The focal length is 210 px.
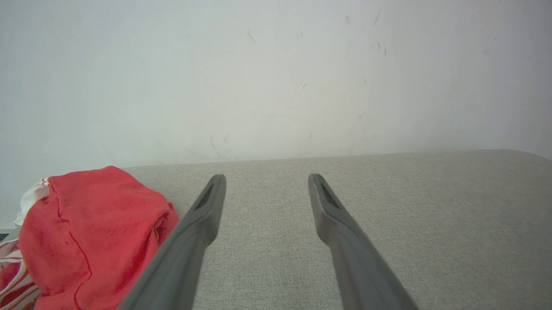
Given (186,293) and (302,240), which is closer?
(186,293)

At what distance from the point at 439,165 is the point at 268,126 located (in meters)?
0.38

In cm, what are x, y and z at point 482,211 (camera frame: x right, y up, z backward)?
(29.6, -8.7, -28.8)

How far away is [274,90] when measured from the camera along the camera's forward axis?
502 mm

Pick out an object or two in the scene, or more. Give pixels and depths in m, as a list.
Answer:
- garment (90, 237): 0.209 m

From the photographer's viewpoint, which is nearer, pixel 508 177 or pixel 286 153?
pixel 508 177

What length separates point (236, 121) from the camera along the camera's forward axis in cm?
53.7

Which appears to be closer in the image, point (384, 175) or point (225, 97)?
point (384, 175)

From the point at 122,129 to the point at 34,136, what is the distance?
0.24 meters

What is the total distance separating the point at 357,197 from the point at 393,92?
0.34 m

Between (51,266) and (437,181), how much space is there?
20.51 inches

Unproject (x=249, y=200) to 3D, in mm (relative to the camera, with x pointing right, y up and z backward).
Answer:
(-36, -76, -317)

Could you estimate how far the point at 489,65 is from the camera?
49.5 cm

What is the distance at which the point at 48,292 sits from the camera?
0.18 metres

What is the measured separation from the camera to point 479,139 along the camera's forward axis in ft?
1.99

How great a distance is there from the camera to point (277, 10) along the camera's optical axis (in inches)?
16.60

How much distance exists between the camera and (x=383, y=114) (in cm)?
55.0

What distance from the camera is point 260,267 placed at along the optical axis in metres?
0.22
